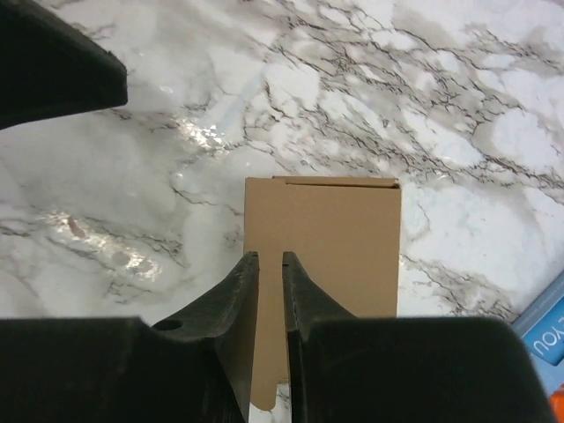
Compare the depth of the point at (441,211) and the point at (3,215); which is closer to the camera? the point at (3,215)
Camera distance of the point at (480,56)? roughly 271 mm
What's the z-distance of the point at (339,92) from the camera? roughly 253 mm
Camera-to-point at (463,211) range? roughly 272 mm
